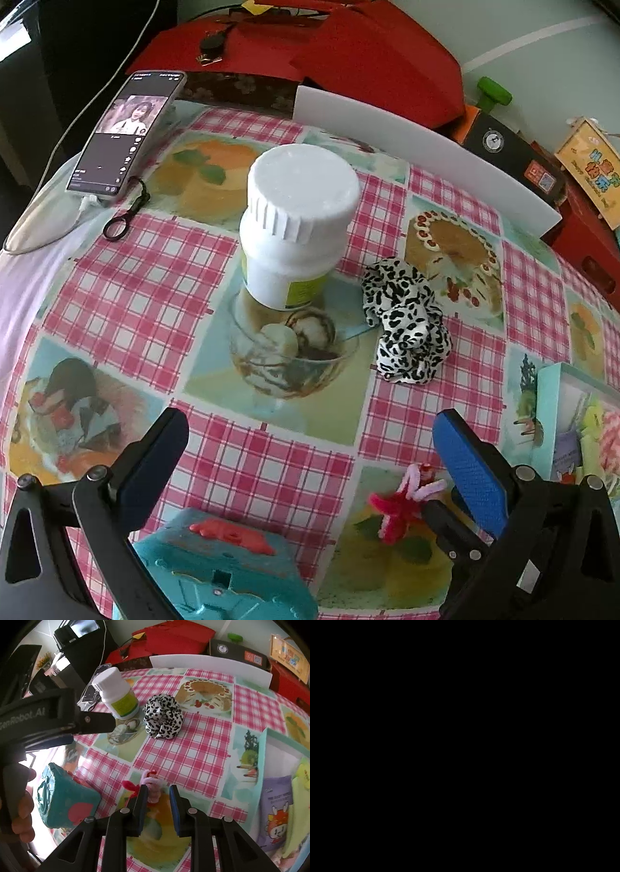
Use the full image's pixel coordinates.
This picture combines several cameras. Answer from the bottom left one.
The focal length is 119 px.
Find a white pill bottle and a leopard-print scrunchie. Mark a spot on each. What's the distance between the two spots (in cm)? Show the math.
White pill bottle: at (116, 694), depth ≈ 16.7 cm
Leopard-print scrunchie: at (163, 719), depth ≈ 17.0 cm
Difference in the image plane ≈ 8.8 cm
Depth difference = 17.0 − 16.7 = 0.3 cm
Straight-line distance = √(difference in the image plane² + depth difference²) = √(8.8² + 0.3²) = 8.8 cm
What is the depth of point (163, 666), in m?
0.322
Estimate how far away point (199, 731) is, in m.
0.170
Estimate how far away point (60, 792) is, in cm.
9.5
